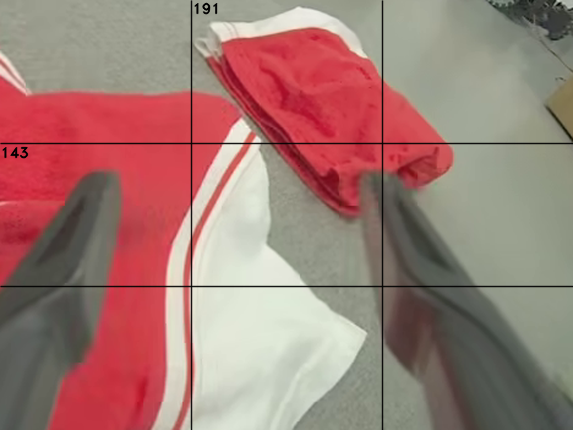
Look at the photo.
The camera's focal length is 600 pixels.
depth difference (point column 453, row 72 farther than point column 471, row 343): 1.990 meters
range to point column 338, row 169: 0.356 meters
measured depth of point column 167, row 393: 0.181 meters
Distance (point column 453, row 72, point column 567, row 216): 0.610 meters
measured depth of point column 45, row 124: 0.174 meters
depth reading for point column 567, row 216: 1.770 meters
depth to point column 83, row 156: 0.177 meters
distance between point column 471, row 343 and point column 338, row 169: 0.283 meters
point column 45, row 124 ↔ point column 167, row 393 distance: 0.089 meters
